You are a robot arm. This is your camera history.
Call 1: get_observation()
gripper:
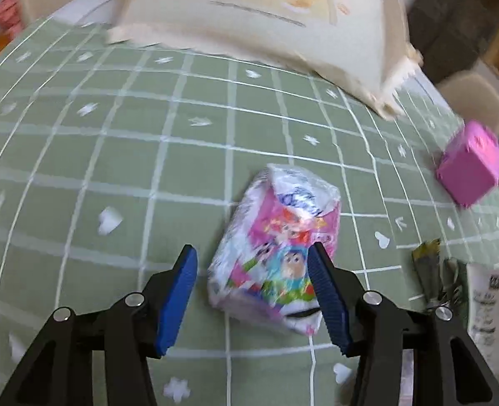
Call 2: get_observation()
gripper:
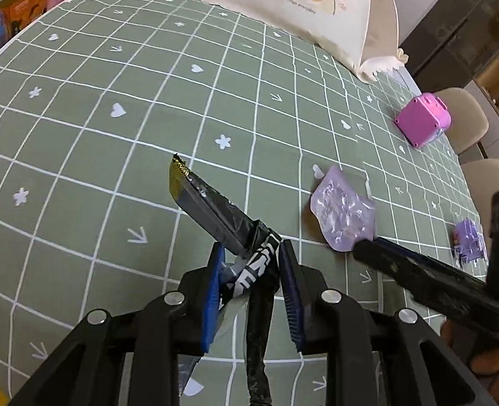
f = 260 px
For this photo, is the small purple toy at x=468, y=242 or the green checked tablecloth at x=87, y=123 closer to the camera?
the green checked tablecloth
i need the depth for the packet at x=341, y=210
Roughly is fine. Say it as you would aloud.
twenty-four centimetres
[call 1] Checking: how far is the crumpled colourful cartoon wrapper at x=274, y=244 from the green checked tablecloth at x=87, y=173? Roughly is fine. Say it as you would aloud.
thirteen centimetres
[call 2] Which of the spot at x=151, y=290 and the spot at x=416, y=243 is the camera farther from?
the spot at x=416, y=243
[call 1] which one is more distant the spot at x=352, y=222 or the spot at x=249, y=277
the spot at x=352, y=222
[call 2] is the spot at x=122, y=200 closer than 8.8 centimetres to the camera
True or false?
false
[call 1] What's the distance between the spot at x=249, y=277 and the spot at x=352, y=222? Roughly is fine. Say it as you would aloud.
ten centimetres
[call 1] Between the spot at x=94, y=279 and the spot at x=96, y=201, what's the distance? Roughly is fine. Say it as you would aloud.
five centimetres
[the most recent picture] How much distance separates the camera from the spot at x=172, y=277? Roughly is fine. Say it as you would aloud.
sixteen centimetres
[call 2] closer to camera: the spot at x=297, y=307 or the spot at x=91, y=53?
the spot at x=297, y=307
